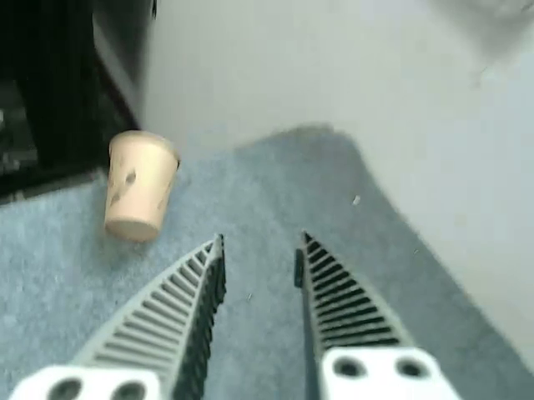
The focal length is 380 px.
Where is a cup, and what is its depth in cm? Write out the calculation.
Pixel: (137, 187)
Opposite edges: (108, 184), (171, 188)
Size in pixels = √((171 - 108)² + (188 - 184)²) = 63 px
Actual size ≈ 5.8 cm
Distance from the camera = focal length · actual size / size in pixels = 380 · 5.8 / 63 = 35.0 cm
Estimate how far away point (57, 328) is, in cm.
32.2
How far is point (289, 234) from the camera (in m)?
0.432
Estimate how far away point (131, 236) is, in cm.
36.9
